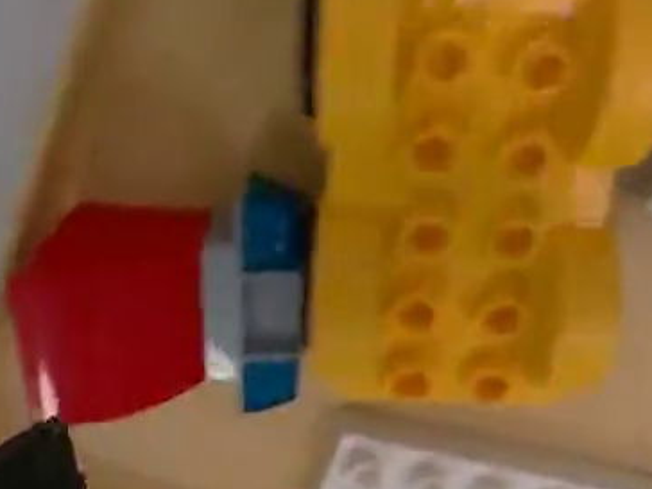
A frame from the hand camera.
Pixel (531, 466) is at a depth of seventeen centimetres.
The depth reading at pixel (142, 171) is fifteen centimetres.
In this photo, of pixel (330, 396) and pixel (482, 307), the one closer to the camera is pixel (482, 307).
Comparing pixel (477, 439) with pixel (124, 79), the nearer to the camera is pixel (124, 79).
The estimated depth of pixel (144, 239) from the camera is fifteen centimetres.
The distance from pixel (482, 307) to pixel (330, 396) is six centimetres.
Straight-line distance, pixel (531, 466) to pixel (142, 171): twelve centimetres.
